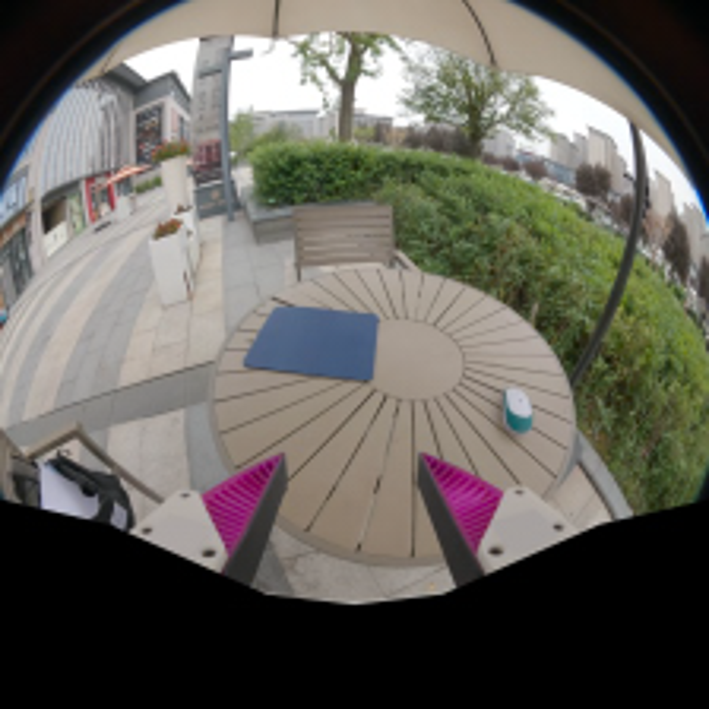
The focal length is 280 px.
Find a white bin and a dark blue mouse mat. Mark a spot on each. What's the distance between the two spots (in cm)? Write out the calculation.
White bin: pixel (172, 257), depth: about 179.8 cm
Dark blue mouse mat: pixel (314, 343), depth: about 57.2 cm
Gap in the image plane: about 159.7 cm
Depth gap = 179.8 - 57.2 = 122.6 cm
Total distance = sqrt(gap in the image plane^2 + depth gap^2) = sqrt(159.7^2 + 122.6^2) = 201.3 cm
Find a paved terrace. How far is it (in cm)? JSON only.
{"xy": [128, 318], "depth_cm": 184.8}
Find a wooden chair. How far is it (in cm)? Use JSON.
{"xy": [346, 235], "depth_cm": 120.7}
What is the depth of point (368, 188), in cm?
325.7
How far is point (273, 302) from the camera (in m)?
0.694
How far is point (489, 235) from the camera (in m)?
1.936
